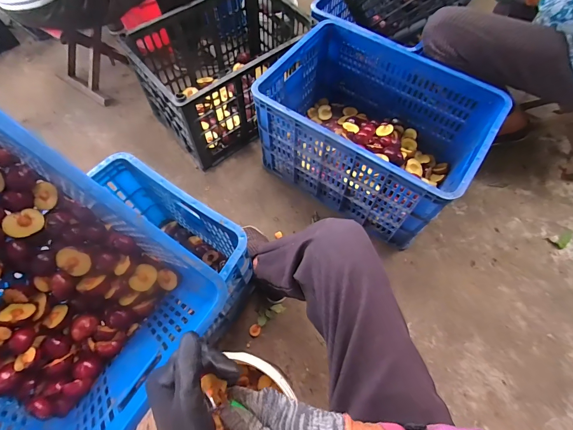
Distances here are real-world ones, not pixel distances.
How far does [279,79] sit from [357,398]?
75.5 centimetres

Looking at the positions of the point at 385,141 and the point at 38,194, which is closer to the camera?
the point at 38,194

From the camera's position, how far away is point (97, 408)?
48.9 centimetres

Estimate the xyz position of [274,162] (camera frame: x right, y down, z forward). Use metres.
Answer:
(-0.037, -0.164, 0.976)

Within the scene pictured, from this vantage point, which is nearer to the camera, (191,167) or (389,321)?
(389,321)

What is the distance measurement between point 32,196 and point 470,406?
1031mm

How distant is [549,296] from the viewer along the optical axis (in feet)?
2.714

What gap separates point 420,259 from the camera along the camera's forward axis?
0.890 metres

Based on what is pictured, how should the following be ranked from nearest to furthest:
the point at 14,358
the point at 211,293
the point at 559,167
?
the point at 211,293
the point at 14,358
the point at 559,167

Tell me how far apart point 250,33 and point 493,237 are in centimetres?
106.5

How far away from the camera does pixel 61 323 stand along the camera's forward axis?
0.583m

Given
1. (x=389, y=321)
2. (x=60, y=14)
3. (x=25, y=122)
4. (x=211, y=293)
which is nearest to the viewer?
(x=389, y=321)

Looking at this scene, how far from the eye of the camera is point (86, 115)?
3.699 ft

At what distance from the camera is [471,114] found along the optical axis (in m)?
0.840

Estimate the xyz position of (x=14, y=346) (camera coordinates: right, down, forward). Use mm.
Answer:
(-461, 223, 527)

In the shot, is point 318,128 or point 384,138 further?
point 384,138

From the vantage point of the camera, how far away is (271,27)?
1072 millimetres

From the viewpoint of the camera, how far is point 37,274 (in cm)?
56.6

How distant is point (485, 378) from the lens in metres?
0.746

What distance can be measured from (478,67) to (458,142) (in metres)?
0.210

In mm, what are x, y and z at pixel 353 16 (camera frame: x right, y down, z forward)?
(229, -683, 1073)

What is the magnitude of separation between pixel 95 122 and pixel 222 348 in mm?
902

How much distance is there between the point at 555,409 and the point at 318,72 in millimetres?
1098
